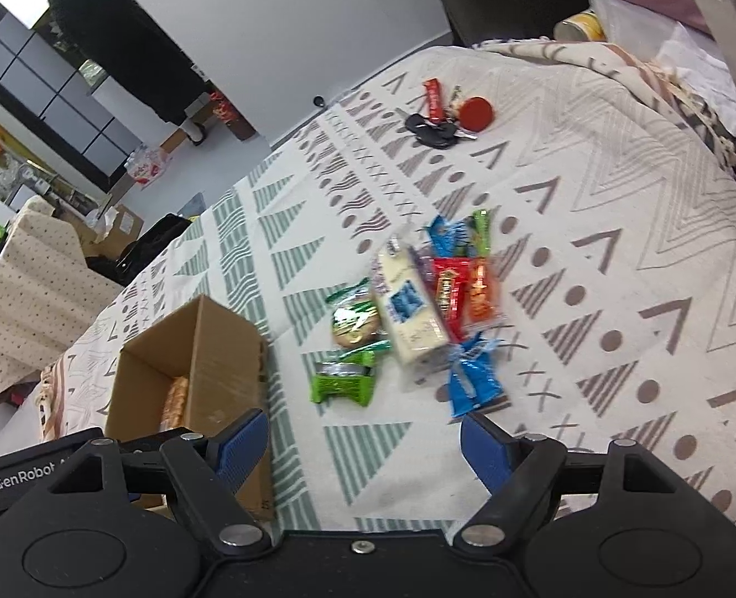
The blue packet @ [476, 381] appears at a camera distance of 27.1 cm.
In camera coordinates, pixel [626, 26] has a depth of 33.9 cm.
The camera is separated from pixel [107, 117] by 250.2 cm.
The photo places pixel [170, 234] at a depth of 118.3 cm.
The direct distance between the blue packet @ [476, 381] and pixel [701, 186] works out to 24.5 cm.
The actual distance between pixel [94, 315] and pixel [398, 46] is close to 143.3 cm.
In this image, the depth of pixel [398, 46] is roughly 142.5 cm.
